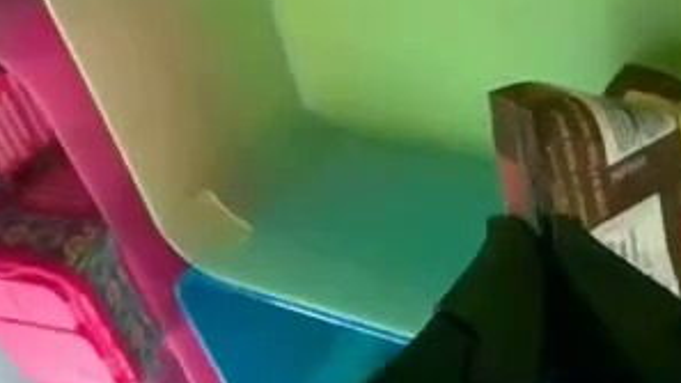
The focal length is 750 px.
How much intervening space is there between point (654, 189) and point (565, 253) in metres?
0.07

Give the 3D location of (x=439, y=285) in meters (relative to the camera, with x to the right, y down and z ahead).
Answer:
(0.031, 0.029, 0.234)

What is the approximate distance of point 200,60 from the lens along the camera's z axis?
237mm

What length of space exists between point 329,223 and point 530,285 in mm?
188

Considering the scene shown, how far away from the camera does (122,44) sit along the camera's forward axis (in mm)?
216

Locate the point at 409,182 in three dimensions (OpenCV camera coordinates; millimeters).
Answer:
(25, -4, 267)

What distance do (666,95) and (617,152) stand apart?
0.05 m

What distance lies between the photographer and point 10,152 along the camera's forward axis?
0.941 ft

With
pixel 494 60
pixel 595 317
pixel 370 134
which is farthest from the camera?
pixel 370 134

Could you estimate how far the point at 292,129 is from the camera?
0.27m

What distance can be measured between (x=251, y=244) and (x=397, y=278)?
0.177ft

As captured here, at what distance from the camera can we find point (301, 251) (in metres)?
0.26

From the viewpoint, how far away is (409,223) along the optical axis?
25.7 centimetres

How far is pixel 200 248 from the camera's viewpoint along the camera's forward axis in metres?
0.25

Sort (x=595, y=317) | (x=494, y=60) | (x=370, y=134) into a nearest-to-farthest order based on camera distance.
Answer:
(x=595, y=317) < (x=494, y=60) < (x=370, y=134)

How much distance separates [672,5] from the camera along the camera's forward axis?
0.17 metres

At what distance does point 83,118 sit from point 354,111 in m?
0.09

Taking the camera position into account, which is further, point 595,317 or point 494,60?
point 494,60

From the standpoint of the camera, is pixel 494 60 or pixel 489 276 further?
pixel 494 60

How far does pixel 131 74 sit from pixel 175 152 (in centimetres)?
2.9

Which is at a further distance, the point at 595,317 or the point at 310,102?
the point at 310,102

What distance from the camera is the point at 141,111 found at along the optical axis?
0.742 ft

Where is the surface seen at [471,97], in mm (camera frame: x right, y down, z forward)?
(42, -30, 232)
